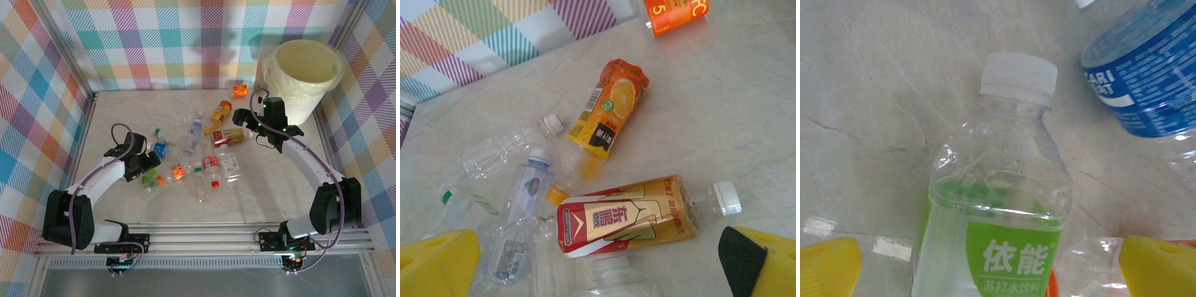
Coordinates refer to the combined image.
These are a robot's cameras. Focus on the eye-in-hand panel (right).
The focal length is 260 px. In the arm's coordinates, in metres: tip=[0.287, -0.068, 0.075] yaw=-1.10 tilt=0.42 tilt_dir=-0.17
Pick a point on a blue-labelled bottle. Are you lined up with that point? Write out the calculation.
Blue-labelled bottle: at (1152, 70)
Spot straight below the gripper: (989, 249)
Offset right in the picture ≈ 0.068 m
Offset up in the picture ≈ 0.064 m
Picture right, in the arm's axes = (cos(yaw), sin(yaw)) = (cos(-1.10), sin(-1.10)) = (0.454, -0.891)
Picture up, in the arm's axes = (-sin(yaw), cos(yaw)) = (0.891, 0.454)
Move = offset right * picture right + offset up * picture up = 0.068 * (0.454, -0.891) + 0.064 * (0.891, 0.454) = (0.088, -0.032) m
Target = tip + move = (0.287, -0.068) + (0.088, -0.032) = (0.375, -0.100) m
Length of the move = sqrt(0.088^2 + (-0.032)^2) = 0.094 m
Lined up (within 0.02 m)? 0.094 >= 0.02, so no
